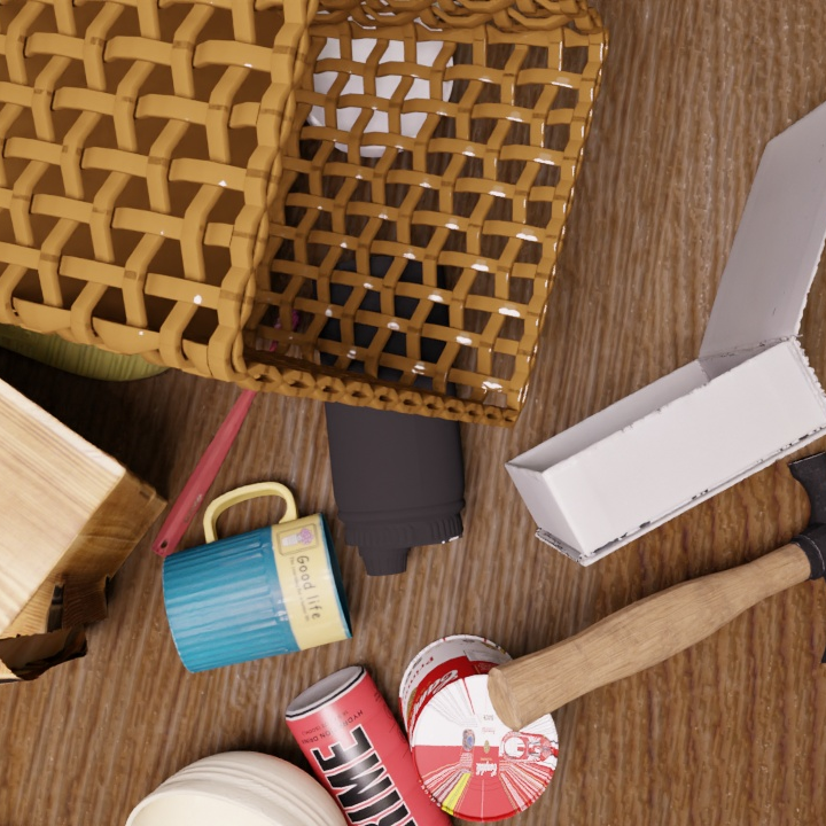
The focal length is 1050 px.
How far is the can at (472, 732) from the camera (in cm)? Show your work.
Opposite edges: (479, 636), (479, 822)
Physical size ≈ 11.8 cm
Size in the image = 822 - 636 = 186 px
Depth = focal length × physical size / size in the image = 1050 × 11.8 / 186 = 66.6 cm
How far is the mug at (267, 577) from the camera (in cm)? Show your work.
Opposite edges: (162, 594), (336, 557)
Physical size ≈ 11.6 cm
Size in the image = √((336 - 162)² + (594 - 557)²) = 178 px
Depth = focal length × physical size / size in the image = 1050 × 11.6 / 178 = 68.4 cm
